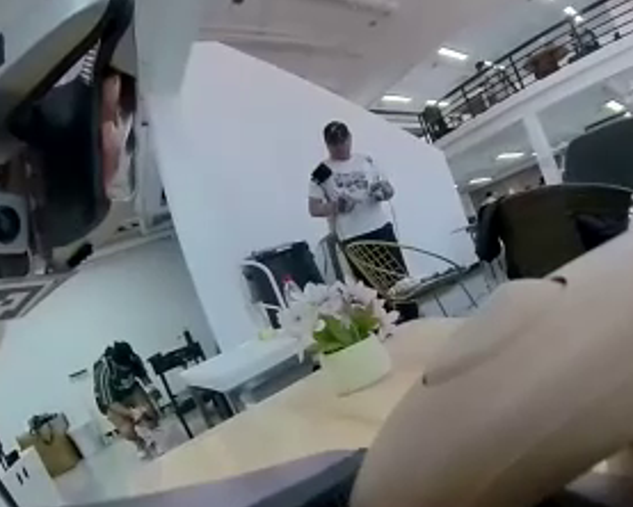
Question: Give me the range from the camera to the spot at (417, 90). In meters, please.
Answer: 6.918 m

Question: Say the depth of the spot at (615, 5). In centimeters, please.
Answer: 316.7 cm

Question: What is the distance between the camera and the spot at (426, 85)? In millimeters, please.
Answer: 6724 mm

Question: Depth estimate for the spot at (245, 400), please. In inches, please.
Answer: 41.2 in

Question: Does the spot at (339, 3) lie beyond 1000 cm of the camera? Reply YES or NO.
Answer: NO

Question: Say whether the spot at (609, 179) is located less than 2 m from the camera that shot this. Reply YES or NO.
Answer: YES

